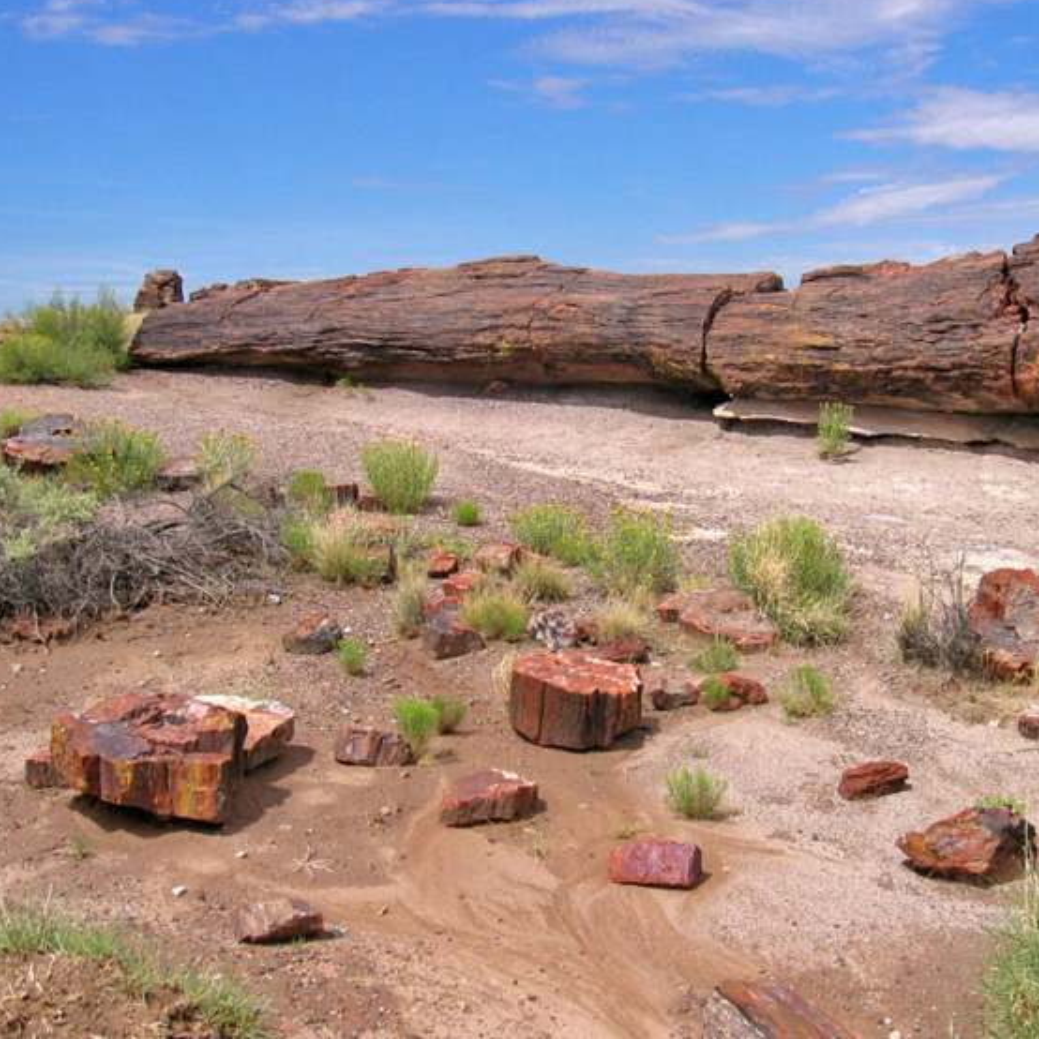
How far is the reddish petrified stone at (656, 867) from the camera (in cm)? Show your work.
Endpoints: (609, 859), (702, 867)
Physical size: about 36.1 cm
Size in the image = sqrt((702 - 609)^2 + (867 - 859)^2) = 93 px
Focal length: about 1150 px
Depth = focal length * physical size / size in the image = 1150 * 36.1 / 93 = 446.4 cm
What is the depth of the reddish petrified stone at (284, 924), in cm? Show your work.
Endpoints: (234, 924), (323, 917)
Physical size: about 29.5 cm
Size in the image = sqrt((323 - 234)^2 + (924 - 917)^2) = 89 px
Depth = focal length * physical size / size in the image = 1150 * 29.5 / 89 = 381.2 cm
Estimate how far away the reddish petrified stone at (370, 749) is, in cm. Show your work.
Endpoints: (333, 748), (416, 756)
Physical size: about 38.8 cm
Size in the image = sqrt((416 - 333)^2 + (756 - 748)^2) = 83 px
Depth = focal length * physical size / size in the image = 1150 * 38.8 / 83 = 537.6 cm
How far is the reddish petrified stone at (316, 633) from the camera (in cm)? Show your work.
Endpoints: (282, 637), (344, 636)
Physical size: about 35.4 cm
Size in the image = sqrt((344 - 282)^2 + (637 - 636)^2) = 62 px
Depth = focal length * physical size / size in the image = 1150 * 35.4 / 62 = 656.6 cm
